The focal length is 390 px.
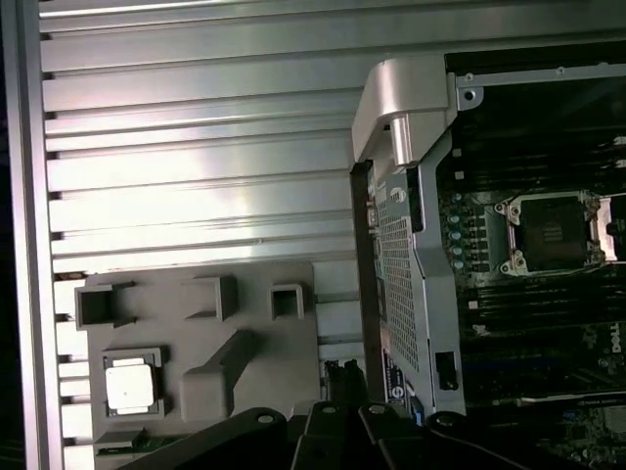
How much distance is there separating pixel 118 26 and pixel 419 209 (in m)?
0.357

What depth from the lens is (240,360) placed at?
0.306m

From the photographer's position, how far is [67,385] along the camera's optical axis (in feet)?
1.216

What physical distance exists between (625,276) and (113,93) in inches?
20.26

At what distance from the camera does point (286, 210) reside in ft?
1.223

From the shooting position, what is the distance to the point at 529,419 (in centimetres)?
34.7

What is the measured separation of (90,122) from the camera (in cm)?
37.8

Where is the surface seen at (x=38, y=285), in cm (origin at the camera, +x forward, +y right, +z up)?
(37.6, -26.7, -4.2)

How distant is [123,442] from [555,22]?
56.0 centimetres

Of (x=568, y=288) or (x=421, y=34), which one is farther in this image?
(x=421, y=34)

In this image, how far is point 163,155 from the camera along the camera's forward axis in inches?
14.79

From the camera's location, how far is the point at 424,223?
0.719 feet

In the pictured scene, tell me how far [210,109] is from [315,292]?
0.204m

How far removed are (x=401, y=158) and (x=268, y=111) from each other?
0.202m

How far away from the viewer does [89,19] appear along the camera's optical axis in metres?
0.380

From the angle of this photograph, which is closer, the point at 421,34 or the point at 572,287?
the point at 572,287

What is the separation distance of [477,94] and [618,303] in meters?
0.269

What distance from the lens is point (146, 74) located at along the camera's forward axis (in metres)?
0.378

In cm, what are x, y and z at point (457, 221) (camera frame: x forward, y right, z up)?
(34.7, 13.1, 1.9)

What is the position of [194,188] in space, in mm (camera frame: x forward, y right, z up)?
(374, -113, 52)
